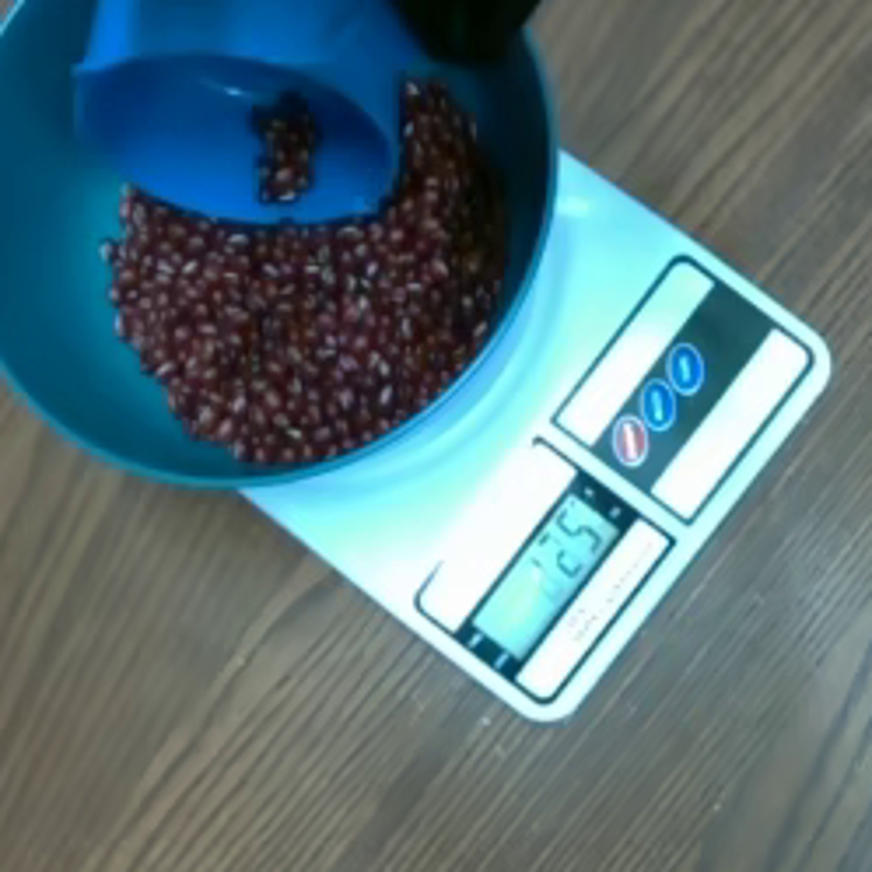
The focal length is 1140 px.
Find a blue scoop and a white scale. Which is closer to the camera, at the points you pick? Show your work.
Blue scoop: at (239, 26), depth ≈ 26.5 cm
White scale: at (520, 527), depth ≈ 36.4 cm
Compare the depths: 26.5 < 36.4
Closer to the camera: blue scoop
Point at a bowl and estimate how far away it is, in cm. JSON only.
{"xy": [29, 176], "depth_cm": 33.1}
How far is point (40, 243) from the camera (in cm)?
33.7
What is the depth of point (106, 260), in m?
0.358
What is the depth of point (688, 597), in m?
0.373
